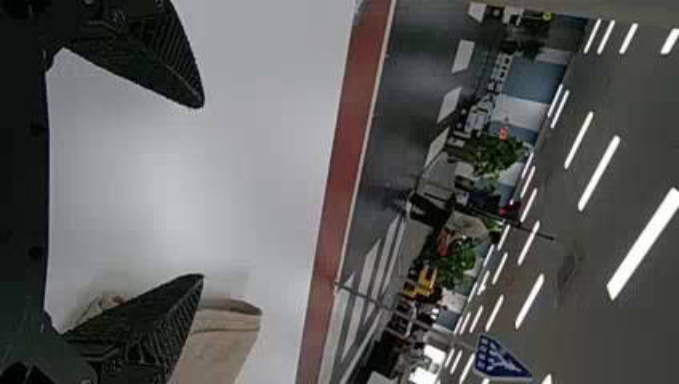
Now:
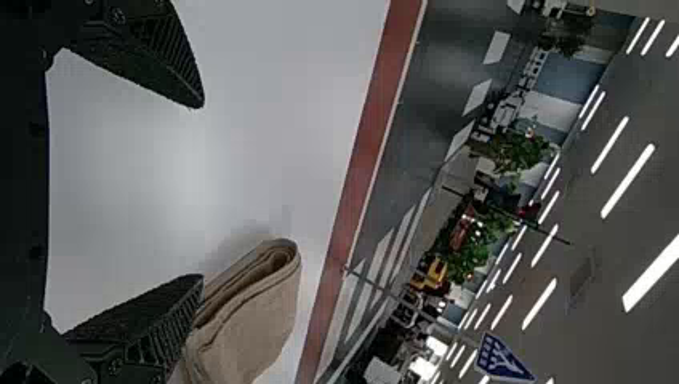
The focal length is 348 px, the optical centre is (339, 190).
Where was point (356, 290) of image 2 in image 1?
[348, 305]
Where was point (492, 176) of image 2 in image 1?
[471, 180]
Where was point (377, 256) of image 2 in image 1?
[366, 269]
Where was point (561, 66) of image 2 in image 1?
[525, 69]
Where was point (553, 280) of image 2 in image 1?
[540, 276]
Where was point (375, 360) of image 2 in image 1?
[374, 375]
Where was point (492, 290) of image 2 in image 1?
[483, 292]
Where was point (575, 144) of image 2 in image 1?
[547, 143]
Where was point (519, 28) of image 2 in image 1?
[482, 35]
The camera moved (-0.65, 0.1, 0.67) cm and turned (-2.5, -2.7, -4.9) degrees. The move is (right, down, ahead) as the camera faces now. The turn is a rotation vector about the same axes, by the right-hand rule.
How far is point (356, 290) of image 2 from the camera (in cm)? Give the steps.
Same point in image 1: (348, 305)
Lens distortion: small
With the camera's turn undone = (348, 305) rotated by (2.5, 2.7, 4.9) degrees = (355, 290)
Shift in x = 355 - 356 = -1 px, too small to triangulate
Depth ≈ 477.4 cm
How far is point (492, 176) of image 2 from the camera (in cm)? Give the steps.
Same point in image 1: (471, 180)
Lens distortion: small
With the camera's turn undone = (471, 180) rotated by (2.5, 2.7, 4.9) degrees = (491, 177)
Shift in x = 491 - 492 = -1 px, too small to triangulate
Depth ≈ 992.8 cm
